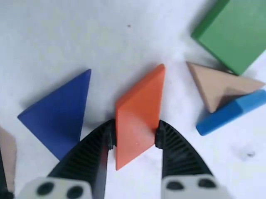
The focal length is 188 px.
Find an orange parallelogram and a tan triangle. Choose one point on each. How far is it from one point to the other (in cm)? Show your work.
Orange parallelogram: at (137, 120), depth ≈ 12.9 cm
Tan triangle: at (216, 87), depth ≈ 12.2 cm
Offset in the image plane ≈ 5.5 cm
Depth offset = 12.9 − 12.2 = 0.7 cm
Straight-line distance = √(offset in the image plane² + depth offset²) = √(5.5² + 0.7²) = 5.5 cm
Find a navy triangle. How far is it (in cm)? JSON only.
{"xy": [58, 116], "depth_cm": 12.9}
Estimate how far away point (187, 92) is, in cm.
13.1
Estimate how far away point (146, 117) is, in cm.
12.9
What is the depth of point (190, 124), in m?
0.145
